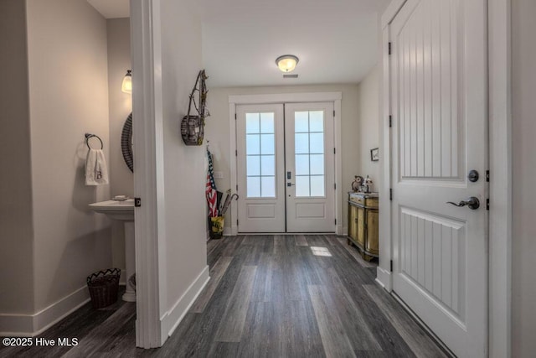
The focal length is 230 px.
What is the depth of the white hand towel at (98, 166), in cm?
194.9
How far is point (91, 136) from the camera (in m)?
1.982
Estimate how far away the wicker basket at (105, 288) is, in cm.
185.6
